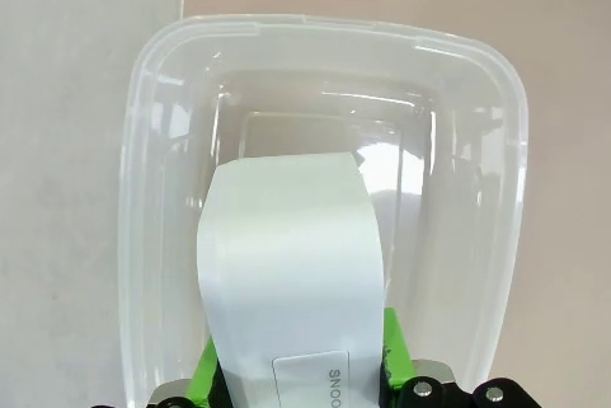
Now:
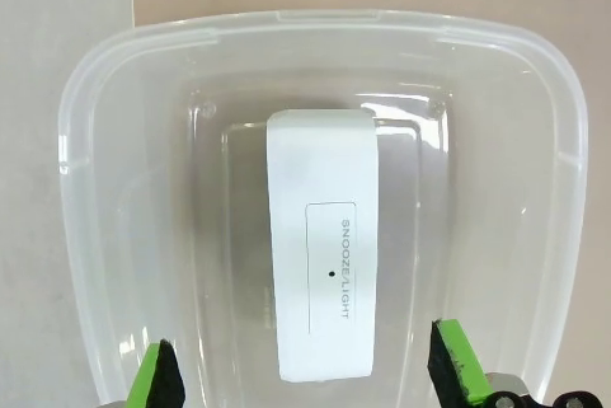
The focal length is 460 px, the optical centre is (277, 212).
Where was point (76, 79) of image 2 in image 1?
[147, 50]
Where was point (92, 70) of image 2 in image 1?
[160, 45]
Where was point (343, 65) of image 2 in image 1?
[347, 71]
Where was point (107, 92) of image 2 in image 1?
[167, 64]
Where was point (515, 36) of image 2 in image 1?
[474, 45]
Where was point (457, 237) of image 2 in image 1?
[433, 224]
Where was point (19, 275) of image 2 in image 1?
[17, 270]
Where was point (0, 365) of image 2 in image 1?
out of view
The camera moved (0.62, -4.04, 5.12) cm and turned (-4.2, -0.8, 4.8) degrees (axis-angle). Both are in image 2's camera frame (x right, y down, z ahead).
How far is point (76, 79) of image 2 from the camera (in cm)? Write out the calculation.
Match in image 1: (147, 50)
Lens distortion: too large to triangulate
Depth: about 15.6 cm
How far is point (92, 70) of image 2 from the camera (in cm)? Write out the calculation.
Match in image 1: (160, 45)
Lens distortion: too large to triangulate
Depth: about 15.6 cm
